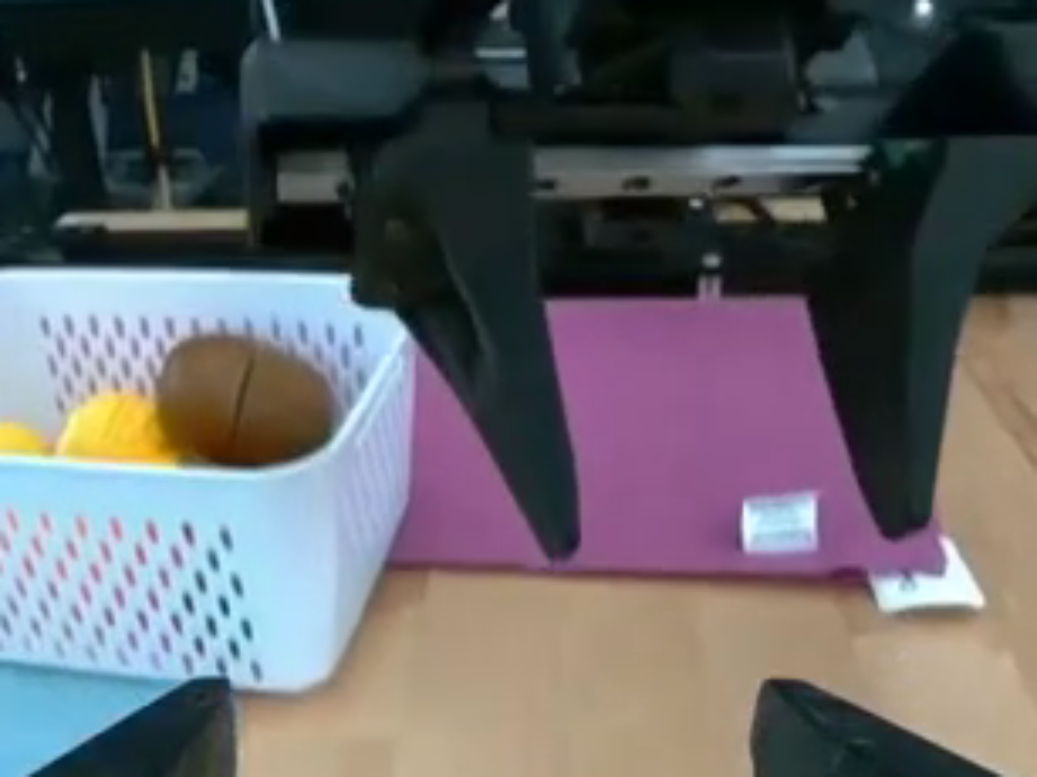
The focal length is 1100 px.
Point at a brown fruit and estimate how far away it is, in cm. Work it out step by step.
Position in the image: (244, 396)
Edge pixels: (157, 400), (336, 400)
Apparent span = 336 - 157 = 179 px
Actual span ≈ 6.4 cm
Distance = focal length · actual span / apparent span = 1100 · 6.4 / 179 = 39.3 cm
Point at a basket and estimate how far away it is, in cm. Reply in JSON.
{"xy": [42, 562], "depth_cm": 32.0}
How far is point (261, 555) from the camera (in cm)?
30.1
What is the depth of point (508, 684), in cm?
34.0
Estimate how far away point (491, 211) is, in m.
0.199
